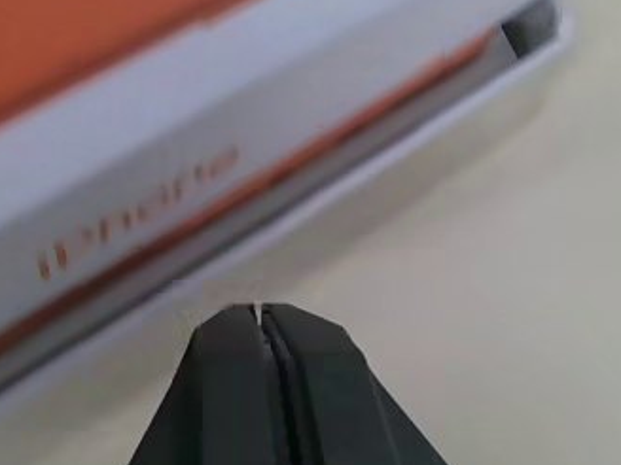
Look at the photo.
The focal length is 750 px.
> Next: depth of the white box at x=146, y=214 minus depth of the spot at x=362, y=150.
About -3.7 cm
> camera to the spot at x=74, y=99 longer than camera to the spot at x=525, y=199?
No
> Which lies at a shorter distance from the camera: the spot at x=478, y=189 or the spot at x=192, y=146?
The spot at x=192, y=146
